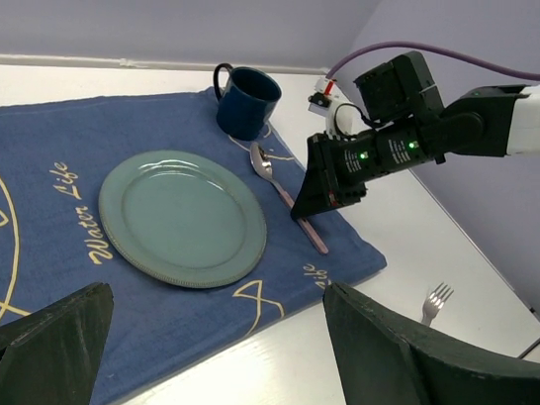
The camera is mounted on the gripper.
[request] Tell me the gap between the fingertips and the teal plate at (181, 217). Measure in centimeters.
[reply] 36.2 cm
[request] Check the distance from my fingertips to the blue placemat at (9, 177). Measure in centimeters.
[reply] 40.0 cm
